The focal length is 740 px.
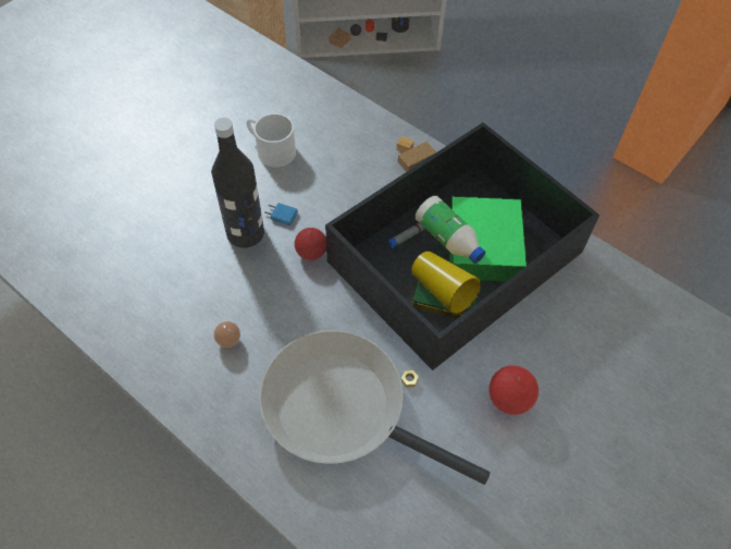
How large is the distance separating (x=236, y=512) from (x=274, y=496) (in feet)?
2.327

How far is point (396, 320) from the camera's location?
1.311m

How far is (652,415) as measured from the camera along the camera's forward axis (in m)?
1.268

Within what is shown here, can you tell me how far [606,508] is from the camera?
3.876ft

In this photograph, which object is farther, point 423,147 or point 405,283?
point 423,147

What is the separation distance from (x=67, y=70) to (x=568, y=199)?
1168 mm

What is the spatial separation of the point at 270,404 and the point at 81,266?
48.4 centimetres

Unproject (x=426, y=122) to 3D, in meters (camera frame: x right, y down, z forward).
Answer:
(0.212, -0.525, 2.559)

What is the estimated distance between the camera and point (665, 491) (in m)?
1.197

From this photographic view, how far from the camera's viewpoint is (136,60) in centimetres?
172.9

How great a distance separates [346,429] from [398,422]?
0.090m

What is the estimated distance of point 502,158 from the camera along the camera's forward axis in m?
1.475

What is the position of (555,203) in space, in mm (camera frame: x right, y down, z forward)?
(363, -136, 1419)

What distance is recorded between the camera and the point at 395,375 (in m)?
1.257

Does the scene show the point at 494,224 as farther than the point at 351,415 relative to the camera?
Yes

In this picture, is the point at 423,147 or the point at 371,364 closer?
the point at 371,364

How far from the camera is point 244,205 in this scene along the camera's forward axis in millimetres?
1337

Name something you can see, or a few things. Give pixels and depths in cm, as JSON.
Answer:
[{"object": "ball", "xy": [226, 334], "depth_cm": 128.9}, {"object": "marker", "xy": [406, 235], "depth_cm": 144.2}, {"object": "cup", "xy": [446, 282], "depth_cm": 128.1}, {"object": "mug", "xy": [273, 132], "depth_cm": 157.9}]
